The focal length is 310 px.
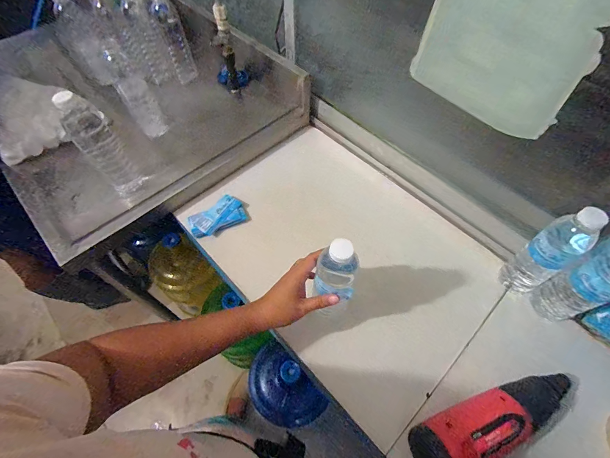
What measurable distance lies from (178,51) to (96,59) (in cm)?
22.9

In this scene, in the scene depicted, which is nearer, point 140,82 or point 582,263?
point 582,263

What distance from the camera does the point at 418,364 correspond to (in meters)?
0.51

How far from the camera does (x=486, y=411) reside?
407 mm

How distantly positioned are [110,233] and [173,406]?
33.04 inches

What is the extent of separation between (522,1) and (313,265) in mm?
439

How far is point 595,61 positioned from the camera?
36.2 centimetres

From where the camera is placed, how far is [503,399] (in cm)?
42.4

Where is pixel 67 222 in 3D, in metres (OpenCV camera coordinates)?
(-0.457, -0.013, 0.594)

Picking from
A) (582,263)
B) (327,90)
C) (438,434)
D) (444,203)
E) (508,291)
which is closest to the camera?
(438,434)

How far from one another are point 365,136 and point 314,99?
159 mm

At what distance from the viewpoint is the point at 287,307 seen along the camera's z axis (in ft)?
1.44

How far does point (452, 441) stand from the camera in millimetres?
390

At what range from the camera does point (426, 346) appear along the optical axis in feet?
1.73

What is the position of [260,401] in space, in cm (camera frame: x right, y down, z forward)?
(-12.9, 50.2, 89.7)

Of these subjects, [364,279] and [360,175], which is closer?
[364,279]

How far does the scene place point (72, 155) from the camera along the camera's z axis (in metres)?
0.70

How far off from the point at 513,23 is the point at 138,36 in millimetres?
832

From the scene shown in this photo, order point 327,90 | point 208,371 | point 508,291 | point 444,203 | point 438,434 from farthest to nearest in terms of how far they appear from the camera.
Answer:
point 208,371 → point 327,90 → point 444,203 → point 508,291 → point 438,434

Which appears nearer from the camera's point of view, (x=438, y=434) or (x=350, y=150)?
(x=438, y=434)

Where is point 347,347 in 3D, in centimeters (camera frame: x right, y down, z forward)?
(7.3, 20.4, 53.2)

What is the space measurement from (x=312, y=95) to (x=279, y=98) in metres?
0.13

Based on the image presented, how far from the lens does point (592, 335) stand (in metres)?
0.54
